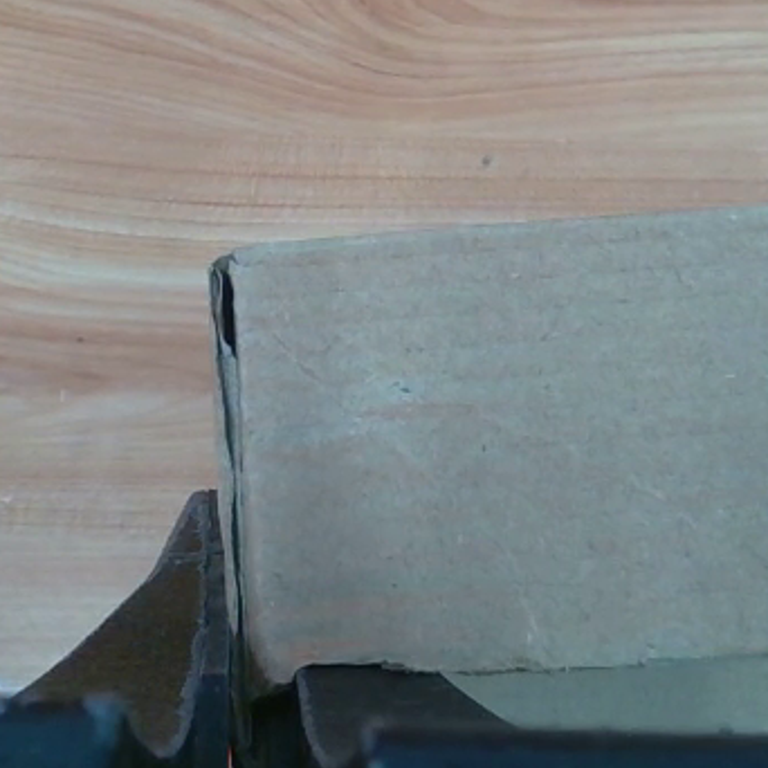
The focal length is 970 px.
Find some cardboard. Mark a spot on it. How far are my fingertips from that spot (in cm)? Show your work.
Where the fingertips would meet: at (248, 518), depth ≈ 14.9 cm
Cardboard: at (766, 430), depth ≈ 9.2 cm
Forward = object depth − fingertip depth = 9.2 − 14.9 = -5.7 cm
Right of the fingertips ≈ 5.0 cm
Down from the fingertips ≈ -1.5 cm
Distance = √(forward² + right² + down²) = √((-5.7)² + 5.0² + (-1.5)²) = 7.7 cm
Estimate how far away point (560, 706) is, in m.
0.17
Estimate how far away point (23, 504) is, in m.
0.19
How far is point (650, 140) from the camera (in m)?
0.21
